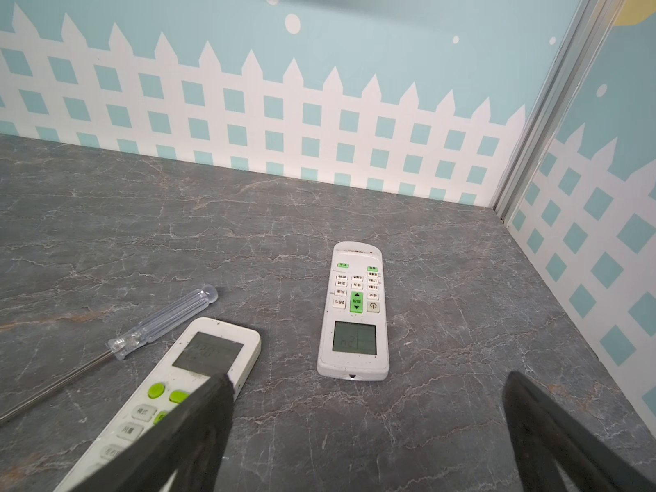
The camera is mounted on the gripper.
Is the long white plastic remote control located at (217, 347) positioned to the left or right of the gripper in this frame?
left
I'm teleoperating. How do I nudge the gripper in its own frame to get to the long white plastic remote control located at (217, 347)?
left by 11.0 cm / down by 7.4 cm / forward by 8.7 cm
